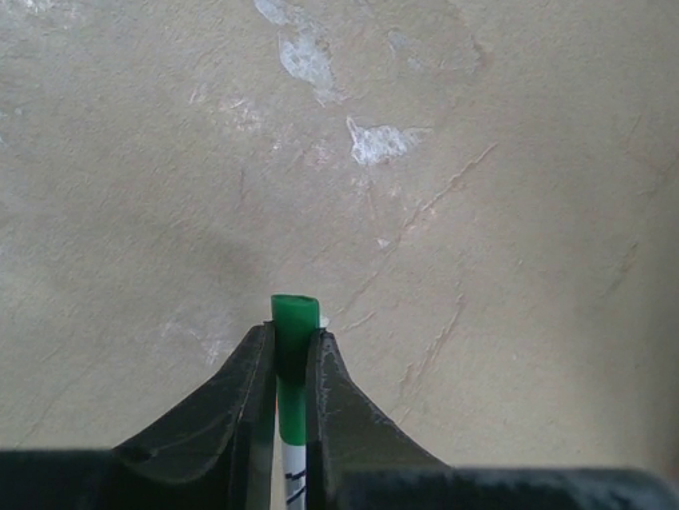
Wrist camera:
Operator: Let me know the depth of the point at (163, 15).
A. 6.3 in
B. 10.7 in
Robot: A. 6.3 in
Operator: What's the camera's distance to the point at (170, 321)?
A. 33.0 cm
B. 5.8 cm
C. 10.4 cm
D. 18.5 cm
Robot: D. 18.5 cm
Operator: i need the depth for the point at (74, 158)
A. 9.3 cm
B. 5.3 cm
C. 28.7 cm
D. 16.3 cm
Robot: D. 16.3 cm
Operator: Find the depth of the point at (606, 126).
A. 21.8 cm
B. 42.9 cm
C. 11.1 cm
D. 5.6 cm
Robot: A. 21.8 cm
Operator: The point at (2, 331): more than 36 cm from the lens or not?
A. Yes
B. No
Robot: B. No
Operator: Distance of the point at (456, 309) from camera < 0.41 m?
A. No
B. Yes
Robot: B. Yes
